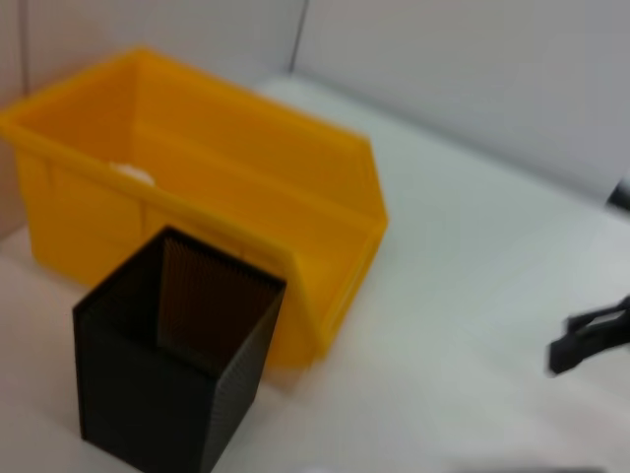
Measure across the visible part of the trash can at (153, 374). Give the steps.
True size ≈ 12.9 cm
Edge pixels: (115, 455), (214, 248)
Size in pixels = √((214 - 115)² + (455 - 248)²) = 229 px
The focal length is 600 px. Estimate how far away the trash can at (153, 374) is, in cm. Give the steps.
Depth = focal length × true size / size in pixels = 600 × 12.9 / 229 = 33.8 cm
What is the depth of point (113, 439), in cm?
32.7
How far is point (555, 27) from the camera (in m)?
0.627
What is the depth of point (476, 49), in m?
0.669
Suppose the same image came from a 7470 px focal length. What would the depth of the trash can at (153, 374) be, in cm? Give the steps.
Depth = focal length × true size / size in pixels = 7470 × 12.9 / 229 = 420.8 cm
